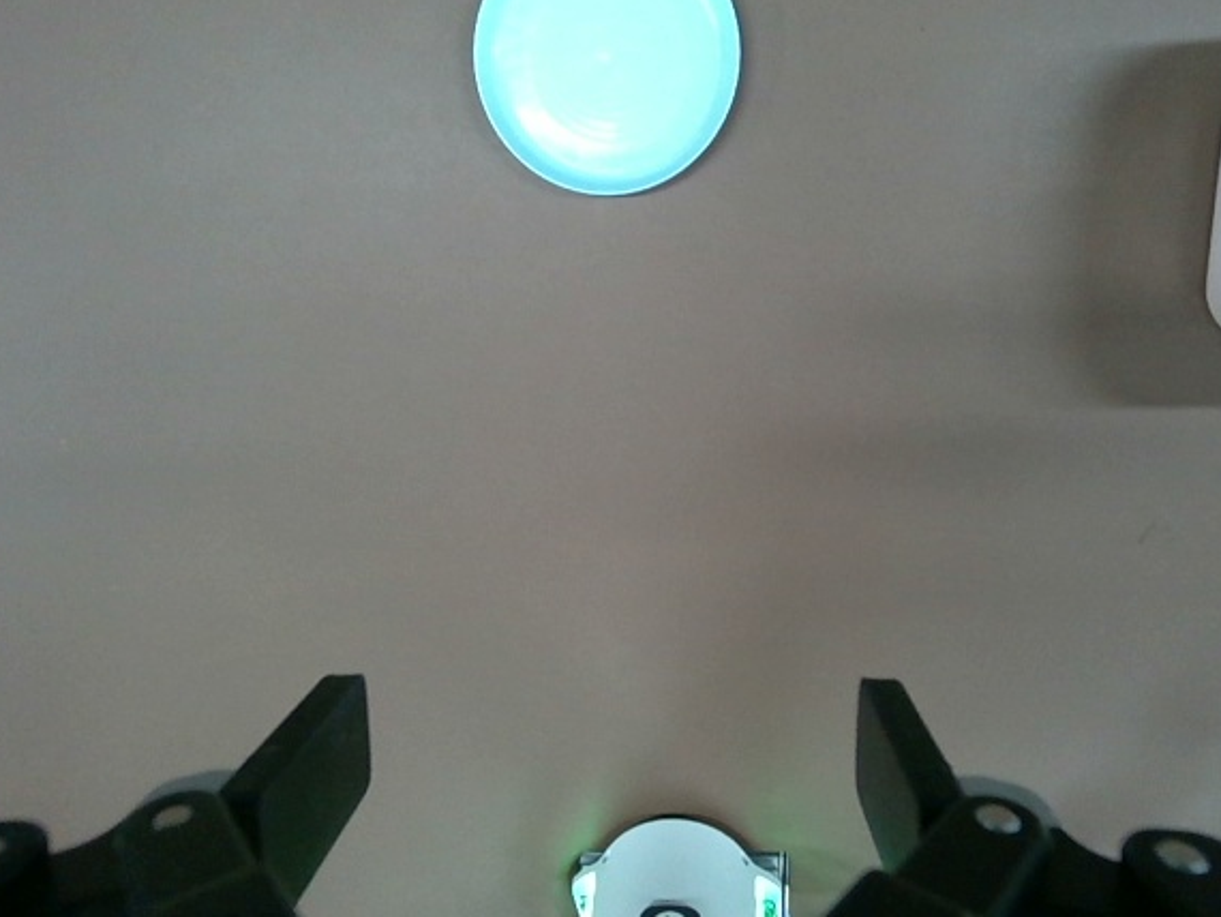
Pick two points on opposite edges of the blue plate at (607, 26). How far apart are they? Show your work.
True span ≈ 18.4 cm
Edge pixels: (474, 52), (740, 52)
Span in pixels = 740 - 474 = 266 px
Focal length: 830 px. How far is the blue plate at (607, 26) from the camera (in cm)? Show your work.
Distance from the camera = focal length * true span / span in pixels = 830 * 18.4 / 266 = 57.4 cm
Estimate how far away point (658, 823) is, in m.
0.732
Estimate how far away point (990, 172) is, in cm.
59.3
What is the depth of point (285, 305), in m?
0.641
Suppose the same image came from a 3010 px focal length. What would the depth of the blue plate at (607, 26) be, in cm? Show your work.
Distance from the camera = focal length * true span / span in pixels = 3010 * 18.4 / 266 = 208.2 cm
